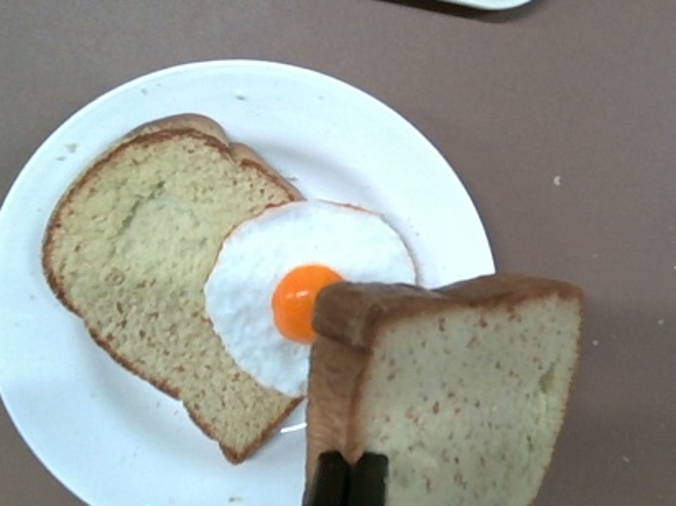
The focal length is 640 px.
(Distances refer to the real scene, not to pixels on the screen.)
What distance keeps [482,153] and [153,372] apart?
186 millimetres

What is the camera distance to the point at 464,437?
0.582 feet

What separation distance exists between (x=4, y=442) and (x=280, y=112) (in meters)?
0.215

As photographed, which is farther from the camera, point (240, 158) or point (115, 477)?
point (115, 477)

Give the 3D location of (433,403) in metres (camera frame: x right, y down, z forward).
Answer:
(0.025, 0.040, 0.166)

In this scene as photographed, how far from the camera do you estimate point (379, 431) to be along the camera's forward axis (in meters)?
0.156

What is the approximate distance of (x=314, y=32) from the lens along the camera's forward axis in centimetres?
30.3

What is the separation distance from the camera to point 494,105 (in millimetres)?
307

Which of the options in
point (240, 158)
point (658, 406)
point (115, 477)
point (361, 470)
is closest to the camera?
point (361, 470)

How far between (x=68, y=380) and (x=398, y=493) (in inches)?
7.47

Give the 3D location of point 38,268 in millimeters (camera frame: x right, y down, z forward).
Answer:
(-128, 7, 285)

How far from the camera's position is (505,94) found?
0.306m

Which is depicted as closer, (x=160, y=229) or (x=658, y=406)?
(x=160, y=229)

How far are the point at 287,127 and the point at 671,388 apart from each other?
0.243 m

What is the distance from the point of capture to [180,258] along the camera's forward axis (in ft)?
0.931

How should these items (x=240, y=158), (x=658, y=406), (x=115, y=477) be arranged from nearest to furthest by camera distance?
(x=240, y=158) < (x=115, y=477) < (x=658, y=406)

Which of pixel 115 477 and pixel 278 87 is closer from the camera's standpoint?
pixel 278 87

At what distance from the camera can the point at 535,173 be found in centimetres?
31.1

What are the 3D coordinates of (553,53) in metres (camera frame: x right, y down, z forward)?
(0.105, -0.098, 0.303)

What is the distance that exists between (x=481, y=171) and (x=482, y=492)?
6.71 inches

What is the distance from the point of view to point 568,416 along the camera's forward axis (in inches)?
12.94

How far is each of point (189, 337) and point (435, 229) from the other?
120mm

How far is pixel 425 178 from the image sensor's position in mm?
283
